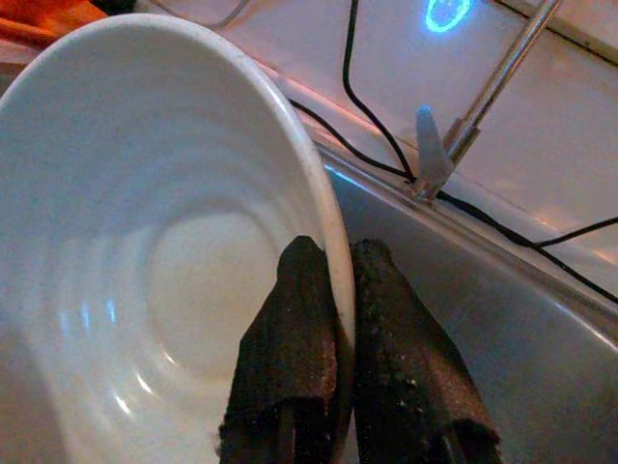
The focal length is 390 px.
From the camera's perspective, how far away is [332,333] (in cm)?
6.5

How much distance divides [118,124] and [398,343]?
0.125 meters

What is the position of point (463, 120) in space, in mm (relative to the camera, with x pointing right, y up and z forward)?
(153, 106, 381)

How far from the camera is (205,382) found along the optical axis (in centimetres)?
14.2

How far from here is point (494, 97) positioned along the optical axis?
364mm

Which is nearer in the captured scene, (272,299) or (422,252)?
(272,299)

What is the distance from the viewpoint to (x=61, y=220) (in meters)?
0.152

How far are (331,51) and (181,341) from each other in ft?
1.237

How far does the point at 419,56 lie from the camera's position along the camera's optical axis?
40.7cm

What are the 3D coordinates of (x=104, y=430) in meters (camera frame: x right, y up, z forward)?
(-0.078, -0.077, 0.144)

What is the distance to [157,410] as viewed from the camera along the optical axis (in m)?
0.146

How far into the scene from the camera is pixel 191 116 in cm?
12.6

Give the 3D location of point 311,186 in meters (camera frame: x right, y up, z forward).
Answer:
(0.000, 0.008, 0.076)

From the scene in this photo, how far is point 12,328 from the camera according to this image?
5.79 inches

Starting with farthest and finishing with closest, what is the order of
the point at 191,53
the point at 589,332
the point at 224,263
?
the point at 589,332
the point at 224,263
the point at 191,53

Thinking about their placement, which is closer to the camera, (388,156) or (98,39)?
(98,39)

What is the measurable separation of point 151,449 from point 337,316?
0.368ft

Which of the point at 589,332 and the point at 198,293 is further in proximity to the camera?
the point at 589,332

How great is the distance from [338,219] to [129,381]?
0.411ft

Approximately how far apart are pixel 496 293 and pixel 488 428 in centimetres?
34.9

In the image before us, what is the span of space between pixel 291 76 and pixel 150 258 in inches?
13.89

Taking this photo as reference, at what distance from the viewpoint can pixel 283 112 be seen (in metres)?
0.079

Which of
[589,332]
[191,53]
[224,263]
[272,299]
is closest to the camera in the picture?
[272,299]
